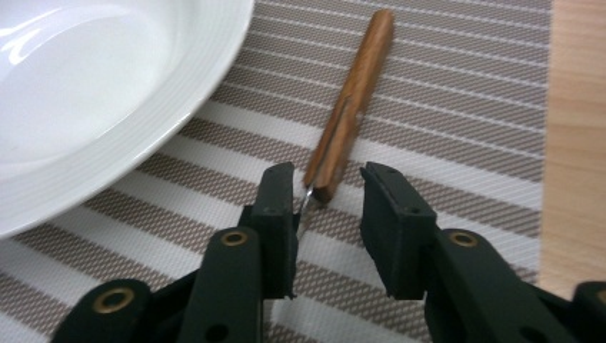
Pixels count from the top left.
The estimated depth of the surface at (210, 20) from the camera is 135 mm.
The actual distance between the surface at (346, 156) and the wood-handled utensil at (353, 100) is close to 22 mm.
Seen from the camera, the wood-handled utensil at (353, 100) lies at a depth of 123 mm.
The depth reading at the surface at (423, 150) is 129 mm.
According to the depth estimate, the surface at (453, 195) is 119 mm from the camera.
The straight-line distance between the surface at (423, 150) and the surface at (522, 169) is 37 mm.
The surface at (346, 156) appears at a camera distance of 125 mm.
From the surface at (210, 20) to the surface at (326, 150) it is 79 mm.
